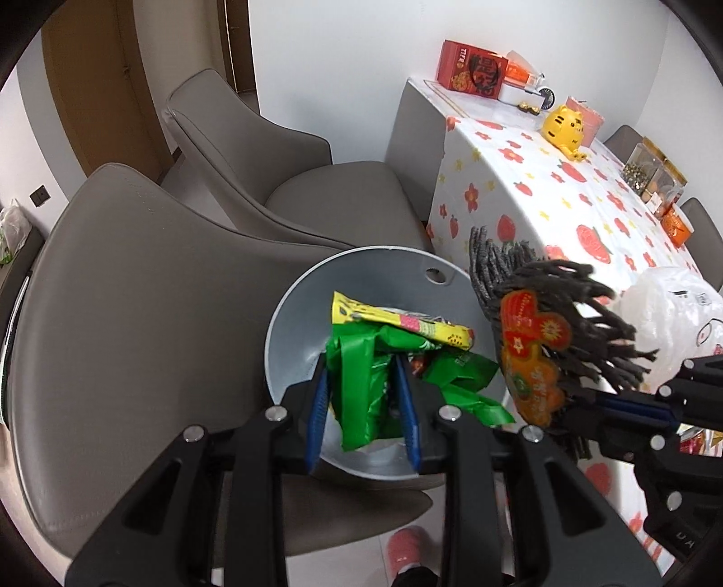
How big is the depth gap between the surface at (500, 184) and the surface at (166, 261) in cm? 12.8 cm
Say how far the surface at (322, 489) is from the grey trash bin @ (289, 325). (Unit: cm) 24.6 cm
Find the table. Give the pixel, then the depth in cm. (542, 194), 37.2 cm
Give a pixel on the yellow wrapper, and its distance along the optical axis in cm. (398, 323), 11.5 cm
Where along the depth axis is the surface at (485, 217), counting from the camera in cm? 44.8 cm
